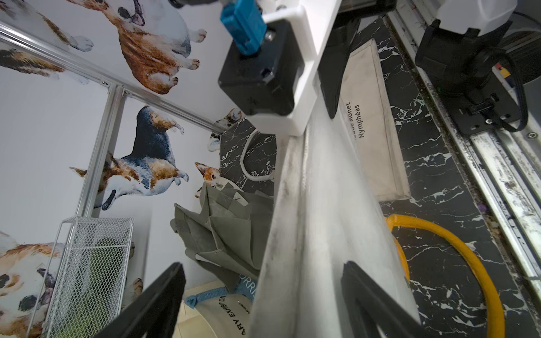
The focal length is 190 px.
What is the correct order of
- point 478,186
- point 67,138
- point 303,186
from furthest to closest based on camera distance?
point 67,138
point 478,186
point 303,186

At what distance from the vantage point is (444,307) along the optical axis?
1.006ft

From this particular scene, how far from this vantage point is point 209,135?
887 mm

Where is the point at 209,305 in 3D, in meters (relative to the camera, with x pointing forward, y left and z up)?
(0.376, 0.110, -0.261)

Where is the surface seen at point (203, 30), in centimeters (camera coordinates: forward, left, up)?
(53.1, 17.2, 35.4)

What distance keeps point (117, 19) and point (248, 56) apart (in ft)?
2.097

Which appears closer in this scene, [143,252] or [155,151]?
[143,252]

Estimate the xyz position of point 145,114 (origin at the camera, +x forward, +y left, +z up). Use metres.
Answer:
(0.696, 0.438, 0.174)

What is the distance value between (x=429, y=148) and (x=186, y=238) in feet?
1.692

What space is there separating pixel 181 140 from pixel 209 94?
212 mm

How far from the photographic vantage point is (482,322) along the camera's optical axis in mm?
279

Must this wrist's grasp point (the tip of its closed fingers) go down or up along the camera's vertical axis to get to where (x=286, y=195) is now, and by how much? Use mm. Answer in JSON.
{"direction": "up", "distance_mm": 35}

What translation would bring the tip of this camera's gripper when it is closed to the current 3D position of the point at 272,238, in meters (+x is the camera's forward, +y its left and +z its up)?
(-0.001, -0.003, 0.016)

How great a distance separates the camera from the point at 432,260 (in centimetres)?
32.8

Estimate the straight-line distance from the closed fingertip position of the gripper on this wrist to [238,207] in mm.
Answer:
367

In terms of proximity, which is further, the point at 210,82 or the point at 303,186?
the point at 210,82

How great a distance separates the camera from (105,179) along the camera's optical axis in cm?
55.2

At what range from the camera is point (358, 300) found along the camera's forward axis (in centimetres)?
8.1

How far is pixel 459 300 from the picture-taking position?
11.72 inches

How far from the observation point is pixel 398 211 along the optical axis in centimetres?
37.8

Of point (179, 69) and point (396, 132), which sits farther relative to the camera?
point (179, 69)

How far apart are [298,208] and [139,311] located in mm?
76

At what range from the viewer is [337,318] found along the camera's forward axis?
9.0cm

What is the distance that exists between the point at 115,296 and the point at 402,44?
83.8 centimetres

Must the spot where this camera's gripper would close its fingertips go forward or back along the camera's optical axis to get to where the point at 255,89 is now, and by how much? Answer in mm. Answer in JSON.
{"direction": "back", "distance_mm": 18}

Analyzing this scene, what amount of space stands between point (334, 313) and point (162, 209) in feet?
2.204

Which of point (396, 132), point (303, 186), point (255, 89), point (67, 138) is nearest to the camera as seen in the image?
point (255, 89)
